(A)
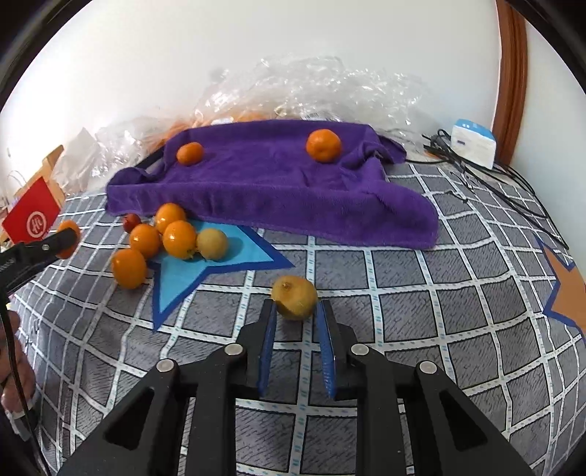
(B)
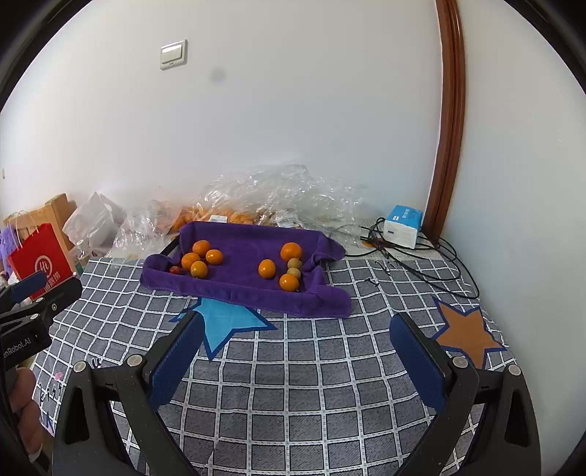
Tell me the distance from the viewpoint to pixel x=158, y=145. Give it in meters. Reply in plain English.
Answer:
Along the camera's viewing axis, pixel x=158, y=145 is 0.542 m out.
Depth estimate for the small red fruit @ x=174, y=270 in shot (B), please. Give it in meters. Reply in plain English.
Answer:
The distance from the camera to the small red fruit @ x=174, y=270 in shot (B) comes out to 0.389 m.
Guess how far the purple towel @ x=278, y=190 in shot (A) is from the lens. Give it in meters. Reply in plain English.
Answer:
The z-distance from the camera to the purple towel @ x=278, y=190 in shot (A) is 0.165 m.
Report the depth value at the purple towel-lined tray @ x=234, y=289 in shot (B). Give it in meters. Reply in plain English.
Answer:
The distance from the camera to the purple towel-lined tray @ x=234, y=289 in shot (B) is 0.344 m.
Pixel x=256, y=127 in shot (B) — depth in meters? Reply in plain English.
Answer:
The distance from the camera to pixel x=256, y=127 in shot (B) comes out to 0.537 m.
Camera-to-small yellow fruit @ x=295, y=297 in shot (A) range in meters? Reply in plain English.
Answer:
The estimated depth of the small yellow fruit @ x=295, y=297 in shot (A) from the camera is 0.118 m.
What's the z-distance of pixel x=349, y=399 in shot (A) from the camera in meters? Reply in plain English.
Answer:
From where the picture was taken, pixel x=349, y=399 in shot (A) is about 0.066 m away.
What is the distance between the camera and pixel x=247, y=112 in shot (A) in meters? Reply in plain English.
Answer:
The distance from the camera to pixel x=247, y=112 in shot (A) comes out to 0.365 m.
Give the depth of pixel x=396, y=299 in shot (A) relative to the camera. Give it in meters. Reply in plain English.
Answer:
Measured from the camera, pixel x=396, y=299 in shot (A) is 0.134 m away.
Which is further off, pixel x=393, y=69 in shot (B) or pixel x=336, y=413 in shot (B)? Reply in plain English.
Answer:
Ranking pixel x=393, y=69 in shot (B) and pixel x=336, y=413 in shot (B) by depth, the farther comes out as pixel x=393, y=69 in shot (B).
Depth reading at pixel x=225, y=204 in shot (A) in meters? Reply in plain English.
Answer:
Relative to the camera, pixel x=225, y=204 in shot (A) sits at a depth of 0.184 m.
